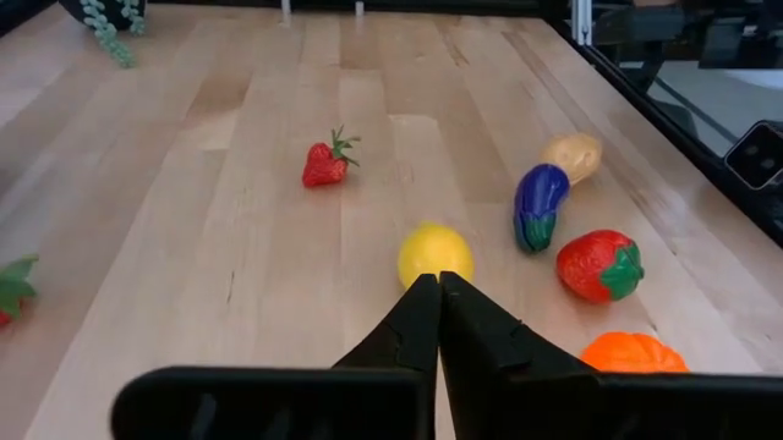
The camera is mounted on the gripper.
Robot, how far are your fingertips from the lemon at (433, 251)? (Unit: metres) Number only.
0.106
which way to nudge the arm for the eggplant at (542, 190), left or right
right
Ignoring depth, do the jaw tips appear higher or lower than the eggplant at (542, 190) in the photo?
lower
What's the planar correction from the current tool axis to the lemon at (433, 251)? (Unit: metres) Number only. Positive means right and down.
0.010, 0.032
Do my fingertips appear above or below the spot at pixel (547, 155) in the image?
below
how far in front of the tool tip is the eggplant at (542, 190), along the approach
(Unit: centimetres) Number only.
17.1
